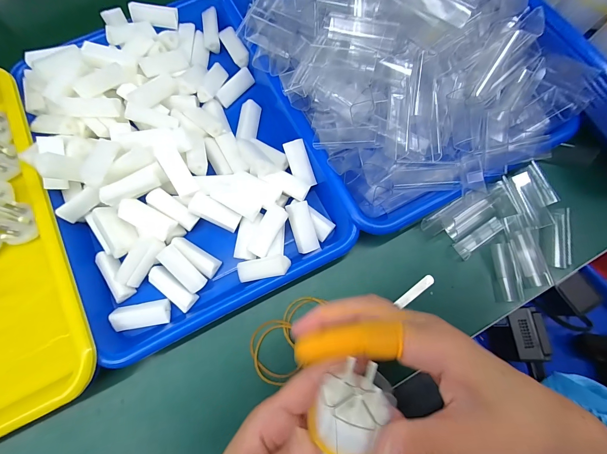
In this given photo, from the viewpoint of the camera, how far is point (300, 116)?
10.95 inches

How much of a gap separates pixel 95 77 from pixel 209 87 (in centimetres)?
10.6

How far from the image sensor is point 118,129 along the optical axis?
270 mm

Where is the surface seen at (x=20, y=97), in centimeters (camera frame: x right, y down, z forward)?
(-28.3, -12.9, 29.1)

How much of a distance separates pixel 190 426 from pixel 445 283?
0.26 meters

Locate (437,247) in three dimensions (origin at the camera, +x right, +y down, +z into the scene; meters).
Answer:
(0.129, 0.020, 0.280)

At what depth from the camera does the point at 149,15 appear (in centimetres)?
31.1

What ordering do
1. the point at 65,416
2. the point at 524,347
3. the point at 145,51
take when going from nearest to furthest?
the point at 65,416 → the point at 145,51 → the point at 524,347

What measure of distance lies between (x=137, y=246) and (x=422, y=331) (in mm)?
226

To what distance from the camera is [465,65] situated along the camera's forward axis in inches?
9.69

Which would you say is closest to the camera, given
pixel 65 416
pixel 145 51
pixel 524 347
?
pixel 65 416

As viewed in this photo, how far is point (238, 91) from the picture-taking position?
0.32 m

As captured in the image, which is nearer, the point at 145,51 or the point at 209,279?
the point at 209,279

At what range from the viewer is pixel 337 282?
266 millimetres

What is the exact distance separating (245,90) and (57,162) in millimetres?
188

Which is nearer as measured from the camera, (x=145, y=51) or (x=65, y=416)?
(x=65, y=416)

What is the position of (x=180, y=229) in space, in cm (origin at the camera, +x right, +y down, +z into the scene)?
(-11.4, 0.2, 27.1)

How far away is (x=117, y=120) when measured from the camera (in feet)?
0.92

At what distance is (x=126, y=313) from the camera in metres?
0.25

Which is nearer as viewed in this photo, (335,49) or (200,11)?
(335,49)

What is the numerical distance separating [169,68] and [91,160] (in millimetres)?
129

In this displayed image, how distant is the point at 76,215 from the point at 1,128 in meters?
0.14

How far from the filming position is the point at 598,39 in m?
0.27
